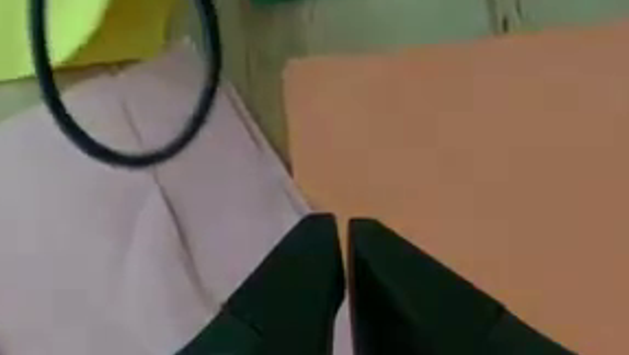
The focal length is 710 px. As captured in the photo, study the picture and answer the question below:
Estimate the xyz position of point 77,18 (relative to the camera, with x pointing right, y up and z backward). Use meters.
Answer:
(-0.124, 0.083, -0.357)

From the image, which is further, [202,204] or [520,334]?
[202,204]

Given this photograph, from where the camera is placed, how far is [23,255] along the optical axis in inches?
11.40

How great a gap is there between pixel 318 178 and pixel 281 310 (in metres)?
0.22

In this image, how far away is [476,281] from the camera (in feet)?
0.85

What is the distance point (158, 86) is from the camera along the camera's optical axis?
0.33 m

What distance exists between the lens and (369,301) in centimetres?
8.8

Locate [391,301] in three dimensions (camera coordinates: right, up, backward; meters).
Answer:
(0.008, -0.013, -0.079)

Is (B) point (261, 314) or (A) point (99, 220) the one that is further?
(A) point (99, 220)

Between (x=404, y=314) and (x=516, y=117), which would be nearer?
(x=404, y=314)

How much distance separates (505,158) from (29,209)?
20.0 centimetres

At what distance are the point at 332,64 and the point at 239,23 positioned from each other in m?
0.06

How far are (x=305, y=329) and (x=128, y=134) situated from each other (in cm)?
26.1

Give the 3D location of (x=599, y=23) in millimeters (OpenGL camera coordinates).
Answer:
(124, 68, -313)

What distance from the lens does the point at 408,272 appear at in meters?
0.09

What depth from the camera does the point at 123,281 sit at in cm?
27.8

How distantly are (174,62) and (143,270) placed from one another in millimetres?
108

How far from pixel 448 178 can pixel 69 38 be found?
0.664ft

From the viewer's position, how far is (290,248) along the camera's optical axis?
93 millimetres

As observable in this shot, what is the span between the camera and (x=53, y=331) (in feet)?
0.89

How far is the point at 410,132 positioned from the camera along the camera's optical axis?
0.971ft
